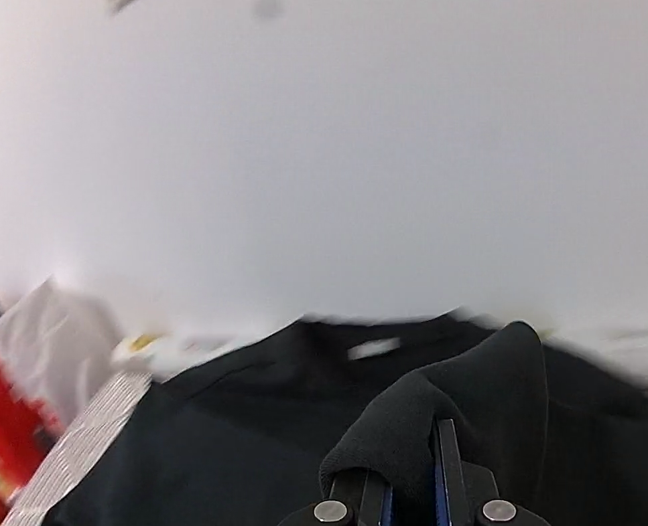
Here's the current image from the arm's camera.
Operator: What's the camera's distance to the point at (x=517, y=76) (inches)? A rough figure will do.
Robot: 13 in
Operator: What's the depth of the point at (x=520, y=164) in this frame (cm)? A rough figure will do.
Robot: 35 cm
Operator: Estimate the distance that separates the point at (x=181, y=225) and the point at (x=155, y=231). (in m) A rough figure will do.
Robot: 0.05 m
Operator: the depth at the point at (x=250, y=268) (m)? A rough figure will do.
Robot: 0.49 m
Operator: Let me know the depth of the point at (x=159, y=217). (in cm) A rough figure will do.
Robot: 52 cm
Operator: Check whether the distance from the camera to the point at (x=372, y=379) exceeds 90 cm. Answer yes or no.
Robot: no
